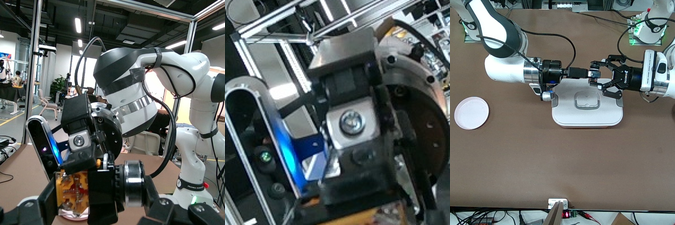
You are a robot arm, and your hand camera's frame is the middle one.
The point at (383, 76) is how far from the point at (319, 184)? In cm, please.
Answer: Around 11.5 centimeters, point to point.
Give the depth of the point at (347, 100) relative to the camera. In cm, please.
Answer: Roughly 16.3 centimeters from the viewpoint.
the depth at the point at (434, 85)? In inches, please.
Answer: 10.2 inches or so.
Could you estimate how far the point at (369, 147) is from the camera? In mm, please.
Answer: That's 156 millimeters.
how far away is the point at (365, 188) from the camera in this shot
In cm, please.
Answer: Depth: 14.3 centimeters.
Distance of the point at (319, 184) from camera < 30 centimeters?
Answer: yes
